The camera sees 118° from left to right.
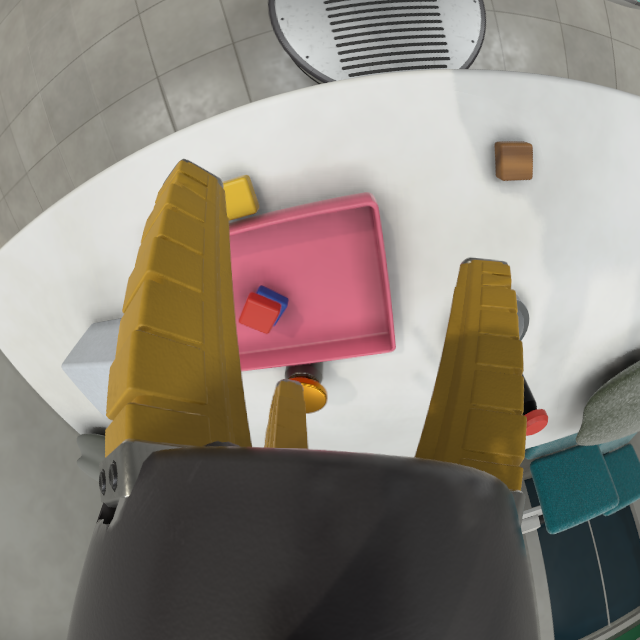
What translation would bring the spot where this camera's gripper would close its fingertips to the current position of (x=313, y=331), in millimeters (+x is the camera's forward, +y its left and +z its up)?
(368, 12, -31)

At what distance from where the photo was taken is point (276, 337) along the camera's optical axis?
1.689ft

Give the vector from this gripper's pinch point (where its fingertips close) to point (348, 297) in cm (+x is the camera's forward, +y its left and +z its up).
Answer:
(32.3, -4.1, 2.1)

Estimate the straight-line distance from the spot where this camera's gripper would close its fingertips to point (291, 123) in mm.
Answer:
280

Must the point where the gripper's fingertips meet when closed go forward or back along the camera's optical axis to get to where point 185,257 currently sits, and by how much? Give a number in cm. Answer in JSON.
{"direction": "back", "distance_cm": 7.0}

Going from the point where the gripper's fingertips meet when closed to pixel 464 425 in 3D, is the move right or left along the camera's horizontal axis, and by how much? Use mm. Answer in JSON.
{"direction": "right", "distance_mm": 31}

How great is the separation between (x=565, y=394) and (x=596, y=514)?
109.9 cm

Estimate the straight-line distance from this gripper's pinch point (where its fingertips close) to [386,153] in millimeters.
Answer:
279

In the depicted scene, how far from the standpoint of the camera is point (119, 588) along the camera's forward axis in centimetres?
1.9

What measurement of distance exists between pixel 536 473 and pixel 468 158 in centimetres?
161.5

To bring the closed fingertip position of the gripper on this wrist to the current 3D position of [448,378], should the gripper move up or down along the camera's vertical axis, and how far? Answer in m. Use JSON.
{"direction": "down", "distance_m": 0.028}

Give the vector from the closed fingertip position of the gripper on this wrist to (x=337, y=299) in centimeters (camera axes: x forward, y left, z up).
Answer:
(32.6, -2.4, 1.8)

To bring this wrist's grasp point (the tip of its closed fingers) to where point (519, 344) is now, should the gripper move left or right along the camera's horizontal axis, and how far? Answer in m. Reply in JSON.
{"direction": "right", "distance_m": 0.055}

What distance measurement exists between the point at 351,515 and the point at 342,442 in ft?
2.53

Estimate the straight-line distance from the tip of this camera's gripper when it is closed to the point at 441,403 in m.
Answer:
0.08

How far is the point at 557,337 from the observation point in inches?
19.46

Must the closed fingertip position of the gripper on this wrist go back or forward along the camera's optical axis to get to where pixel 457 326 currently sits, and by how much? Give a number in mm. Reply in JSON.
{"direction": "back", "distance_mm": 45}

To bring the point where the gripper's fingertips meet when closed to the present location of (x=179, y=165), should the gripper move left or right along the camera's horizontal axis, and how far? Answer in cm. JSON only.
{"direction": "left", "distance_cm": 4.7}

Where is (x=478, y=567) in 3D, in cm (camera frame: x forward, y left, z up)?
(2.3, -1.7, -2.7)

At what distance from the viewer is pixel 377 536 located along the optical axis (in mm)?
24
